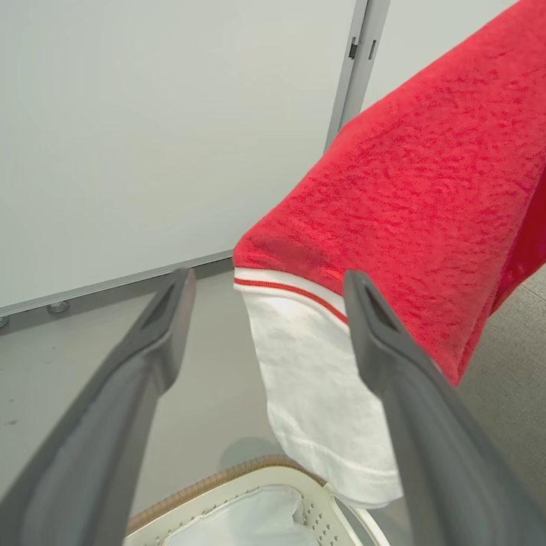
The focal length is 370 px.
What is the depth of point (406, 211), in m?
0.190
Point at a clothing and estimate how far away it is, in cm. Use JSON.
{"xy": [465, 175], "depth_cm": 17.5}
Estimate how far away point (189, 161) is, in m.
0.632
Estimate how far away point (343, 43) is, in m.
0.666
